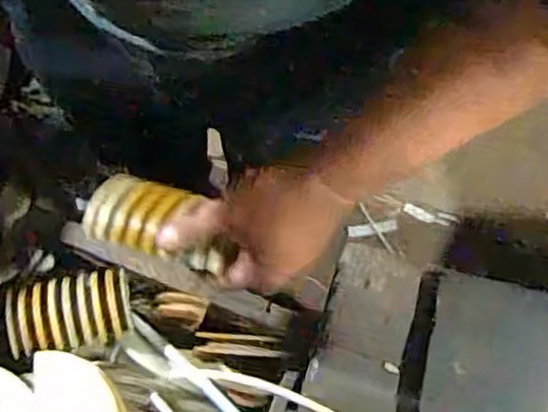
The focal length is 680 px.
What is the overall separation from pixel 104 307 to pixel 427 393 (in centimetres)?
33.6

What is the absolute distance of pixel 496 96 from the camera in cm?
36.9

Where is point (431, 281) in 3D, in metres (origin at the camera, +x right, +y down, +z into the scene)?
(0.134, 0.066, 0.591)

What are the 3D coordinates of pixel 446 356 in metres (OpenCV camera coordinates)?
(0.140, 0.124, 0.563)

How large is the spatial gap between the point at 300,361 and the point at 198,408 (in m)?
0.121

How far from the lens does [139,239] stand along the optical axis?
1.637 feet

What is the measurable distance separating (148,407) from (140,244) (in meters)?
0.245

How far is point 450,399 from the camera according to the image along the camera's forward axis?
0.547 m

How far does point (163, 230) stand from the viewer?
490 mm

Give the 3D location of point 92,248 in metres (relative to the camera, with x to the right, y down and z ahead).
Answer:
(-0.198, 0.047, 0.724)

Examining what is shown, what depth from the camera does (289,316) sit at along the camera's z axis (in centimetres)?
71.1

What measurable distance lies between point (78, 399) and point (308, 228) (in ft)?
1.049

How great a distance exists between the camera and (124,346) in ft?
2.261

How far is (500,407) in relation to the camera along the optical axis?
0.542 metres

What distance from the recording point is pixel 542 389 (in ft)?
1.797

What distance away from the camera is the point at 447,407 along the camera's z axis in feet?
1.784
